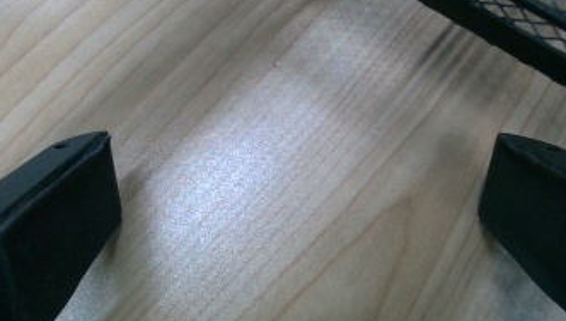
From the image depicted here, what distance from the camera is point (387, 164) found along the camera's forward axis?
132 mm

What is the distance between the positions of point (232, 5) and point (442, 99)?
0.302 feet

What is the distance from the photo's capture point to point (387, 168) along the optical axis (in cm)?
13.1

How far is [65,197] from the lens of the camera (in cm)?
7.3

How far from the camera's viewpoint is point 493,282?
0.394 feet

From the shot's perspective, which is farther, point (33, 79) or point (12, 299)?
point (33, 79)

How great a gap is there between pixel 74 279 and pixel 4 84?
0.102 meters

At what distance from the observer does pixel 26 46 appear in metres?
0.143

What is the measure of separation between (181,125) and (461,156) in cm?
10.2

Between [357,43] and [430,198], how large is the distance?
0.066 metres

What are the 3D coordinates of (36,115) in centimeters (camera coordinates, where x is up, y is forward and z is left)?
(1.7, 13.4, 9.1)

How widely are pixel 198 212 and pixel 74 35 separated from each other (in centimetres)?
9.0

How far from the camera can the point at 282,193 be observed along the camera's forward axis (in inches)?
5.01

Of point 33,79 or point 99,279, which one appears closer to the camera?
point 99,279

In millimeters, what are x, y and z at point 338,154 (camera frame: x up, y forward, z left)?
(2, 132, -20)

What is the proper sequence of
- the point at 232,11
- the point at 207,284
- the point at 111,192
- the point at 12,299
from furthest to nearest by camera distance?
1. the point at 232,11
2. the point at 207,284
3. the point at 111,192
4. the point at 12,299

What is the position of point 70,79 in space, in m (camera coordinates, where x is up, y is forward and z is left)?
(0.031, 0.139, 0.081)

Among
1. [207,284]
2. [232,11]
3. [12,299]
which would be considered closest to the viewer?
[12,299]

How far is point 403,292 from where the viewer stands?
0.118 meters

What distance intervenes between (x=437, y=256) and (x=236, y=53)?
10.3 centimetres

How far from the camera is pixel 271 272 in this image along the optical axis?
0.389 feet

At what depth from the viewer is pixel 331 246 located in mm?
122
